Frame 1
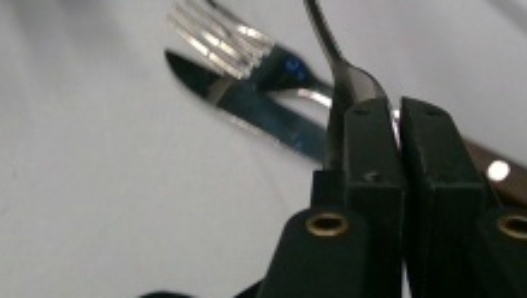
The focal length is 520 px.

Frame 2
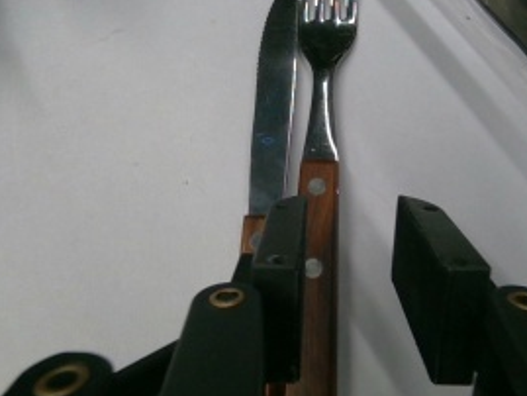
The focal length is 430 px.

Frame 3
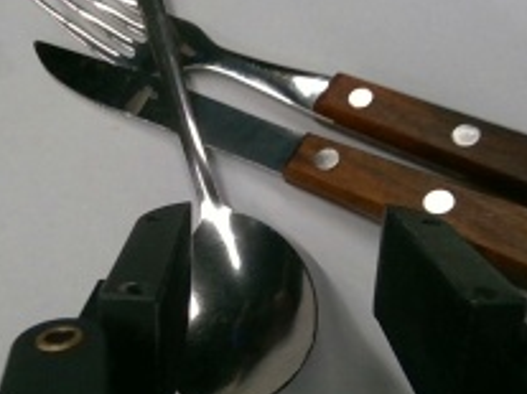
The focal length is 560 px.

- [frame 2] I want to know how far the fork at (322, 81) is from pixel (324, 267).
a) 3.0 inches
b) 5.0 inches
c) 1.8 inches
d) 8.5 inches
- a
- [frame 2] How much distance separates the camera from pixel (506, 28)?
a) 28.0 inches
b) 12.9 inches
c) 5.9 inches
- c
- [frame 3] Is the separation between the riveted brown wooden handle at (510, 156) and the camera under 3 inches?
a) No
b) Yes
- a
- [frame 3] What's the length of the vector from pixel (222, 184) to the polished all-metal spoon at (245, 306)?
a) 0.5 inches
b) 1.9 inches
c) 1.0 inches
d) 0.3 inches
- b
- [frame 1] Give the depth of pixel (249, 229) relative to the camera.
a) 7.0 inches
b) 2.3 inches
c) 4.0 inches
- a
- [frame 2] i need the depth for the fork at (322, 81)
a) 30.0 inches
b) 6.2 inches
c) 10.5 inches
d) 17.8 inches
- b
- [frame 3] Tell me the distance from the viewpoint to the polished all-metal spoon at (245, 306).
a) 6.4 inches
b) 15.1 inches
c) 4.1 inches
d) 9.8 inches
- c
